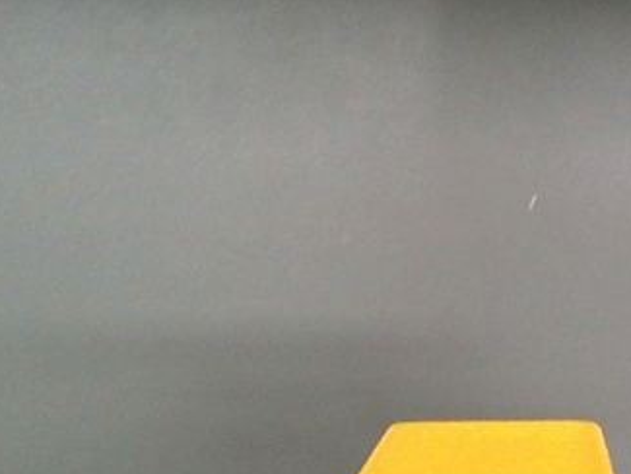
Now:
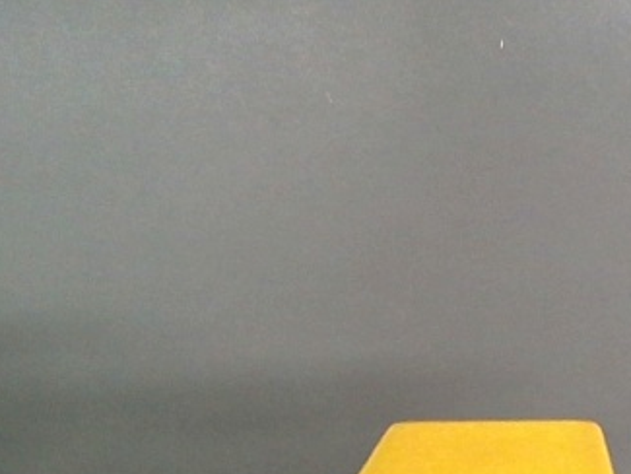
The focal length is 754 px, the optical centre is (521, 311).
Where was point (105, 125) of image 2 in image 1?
[108, 243]
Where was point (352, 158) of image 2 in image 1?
[366, 301]
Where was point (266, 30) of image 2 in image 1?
[288, 163]
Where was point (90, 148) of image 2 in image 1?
[89, 265]
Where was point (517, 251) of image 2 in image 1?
[532, 411]
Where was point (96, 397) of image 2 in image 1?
out of view
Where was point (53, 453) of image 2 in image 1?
out of view
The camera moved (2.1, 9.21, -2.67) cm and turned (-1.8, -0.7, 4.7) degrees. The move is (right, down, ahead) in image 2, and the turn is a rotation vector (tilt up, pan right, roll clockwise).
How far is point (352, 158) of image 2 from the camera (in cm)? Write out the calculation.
In image 1: (366, 301)
Lens distortion: small
Corrected for the turn = (366, 301) rotated by (1.8, 0.7, -4.7) degrees = (374, 290)
Shift in y = 290 - 158 = 132 px
Pixels from centre = 290 - 311 = -21 px
Depth = (focal length × move down - pixels from centre × move ahead) / shift = (754 × 9.21 - (-21) × (-2.67)) / 132 = (6944.34 - 56.07) / 132 = 6888.27 / 132 = 52.2 cm
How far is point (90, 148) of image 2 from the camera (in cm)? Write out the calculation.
In image 1: (89, 265)
Lens distortion: small
Corrected for the turn = (89, 265) rotated by (1.8, 0.7, -4.7) degrees = (97, 277)
Shift in y = 277 - 148 = 129 px
Pixels from centre = 277 - 311 = -34 px
Depth = (focal length × move down - pixels from centre × move ahead) / shift = (754 × 9.21 - (-34) × (-2.67)) / 129 = (6944.34 - 90.78) / 129 = 6853.56 / 129 = 53.1 cm
